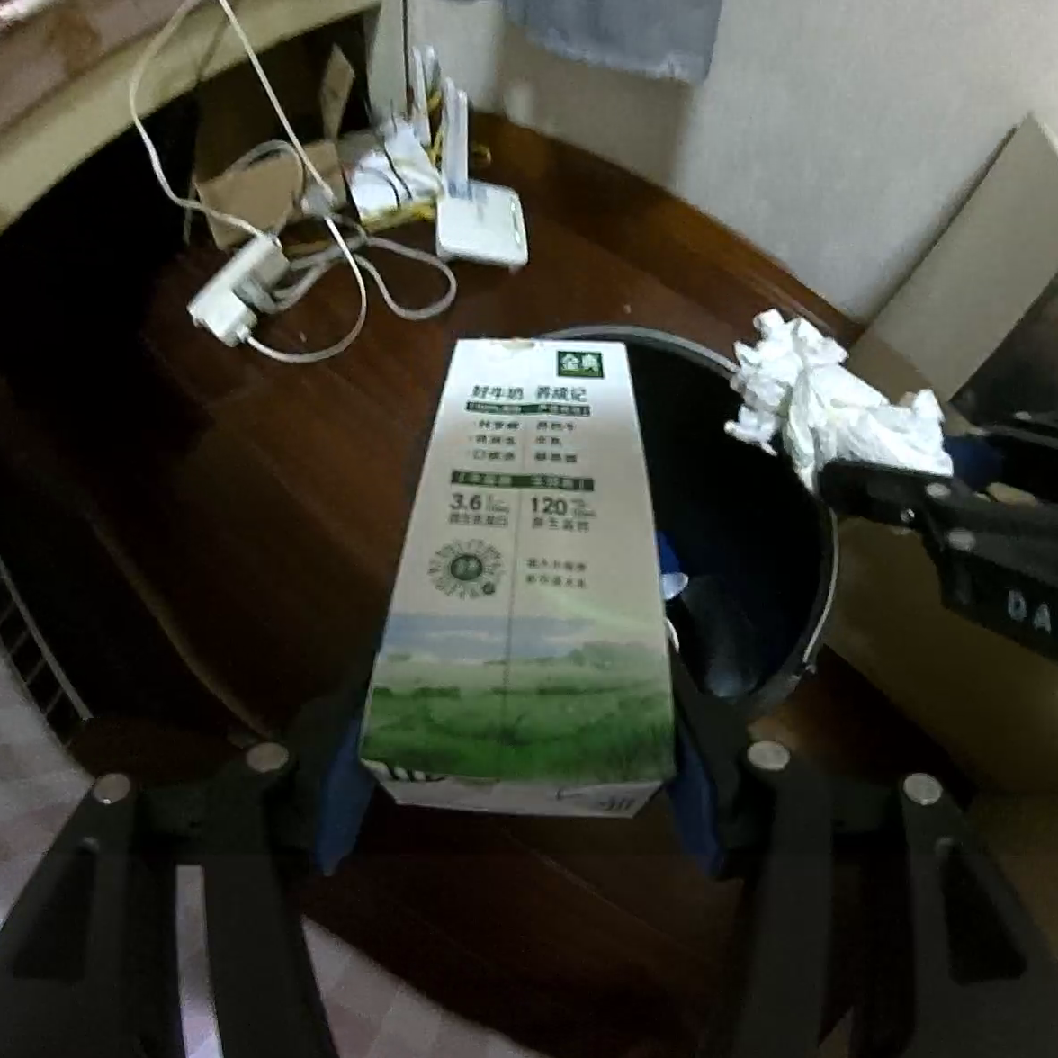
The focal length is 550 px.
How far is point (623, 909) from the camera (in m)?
0.412
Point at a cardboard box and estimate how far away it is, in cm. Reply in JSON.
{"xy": [523, 667], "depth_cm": 9.4}
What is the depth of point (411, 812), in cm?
43.4
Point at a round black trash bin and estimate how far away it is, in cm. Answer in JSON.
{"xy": [753, 541], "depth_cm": 36.9}
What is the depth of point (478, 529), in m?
0.115
